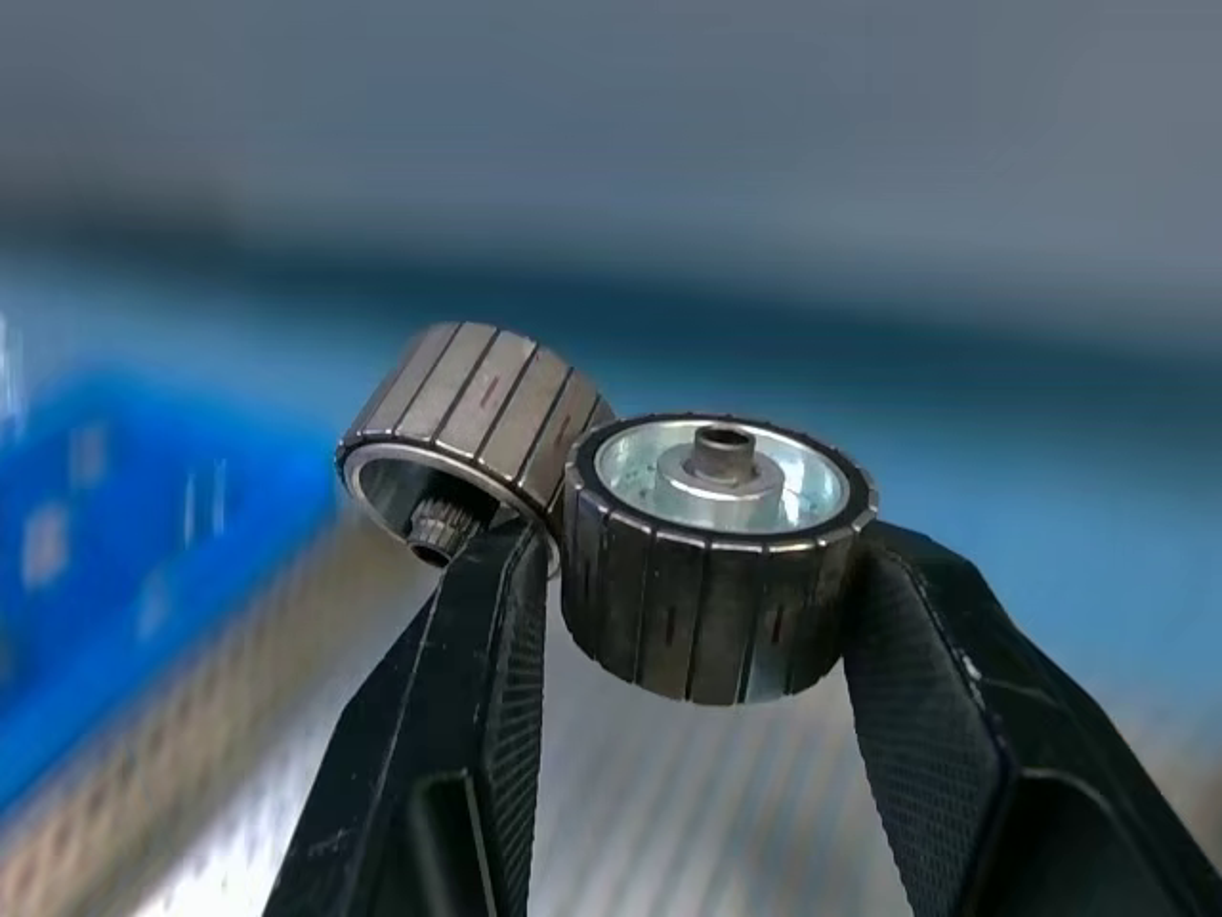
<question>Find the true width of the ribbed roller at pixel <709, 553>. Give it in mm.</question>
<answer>32 mm.</answer>
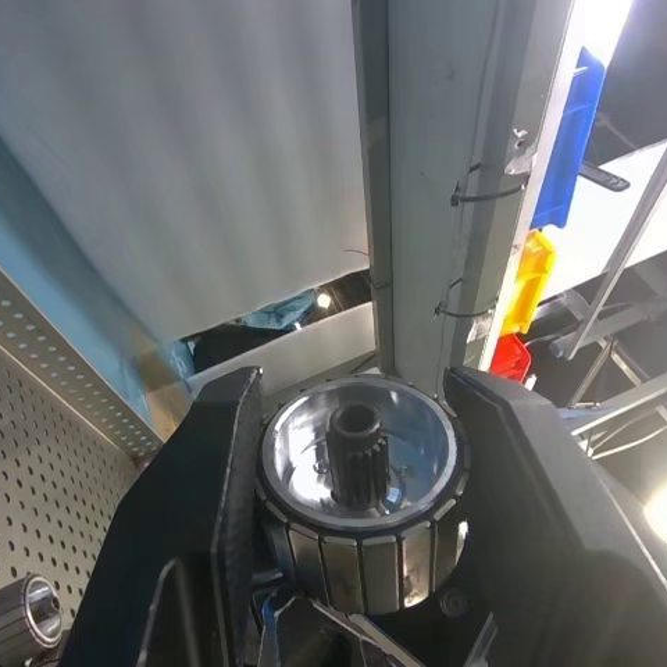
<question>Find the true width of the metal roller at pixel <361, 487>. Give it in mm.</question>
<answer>28 mm.</answer>
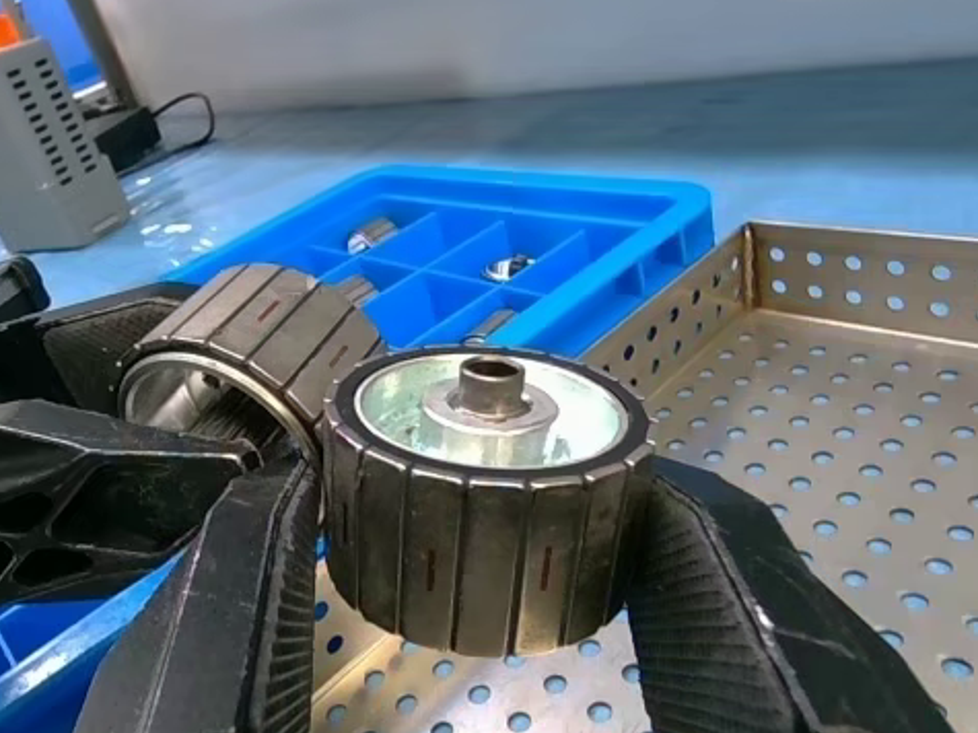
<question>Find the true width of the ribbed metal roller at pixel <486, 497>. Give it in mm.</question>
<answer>33 mm.</answer>
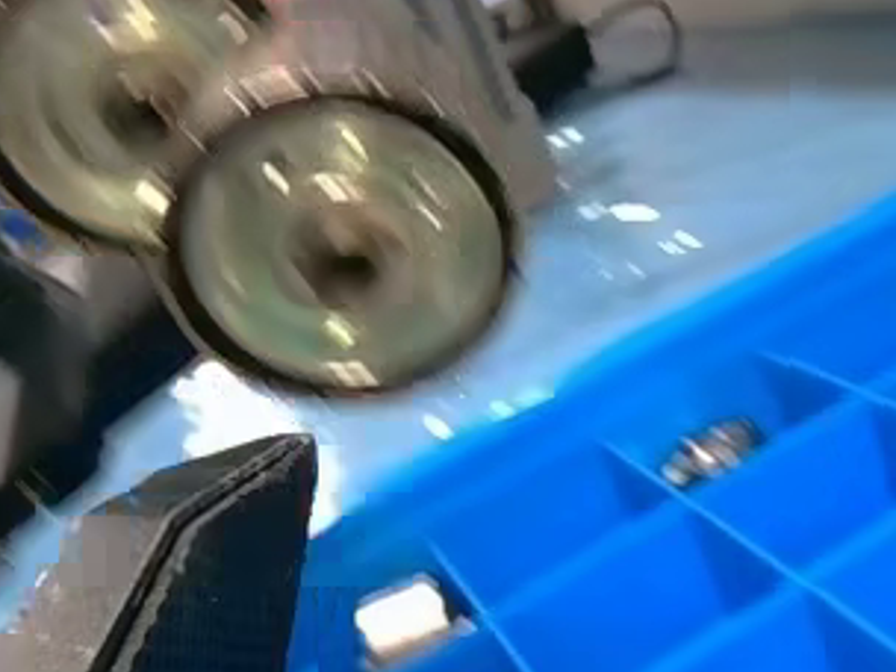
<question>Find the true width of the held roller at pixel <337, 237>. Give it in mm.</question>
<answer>33 mm.</answer>
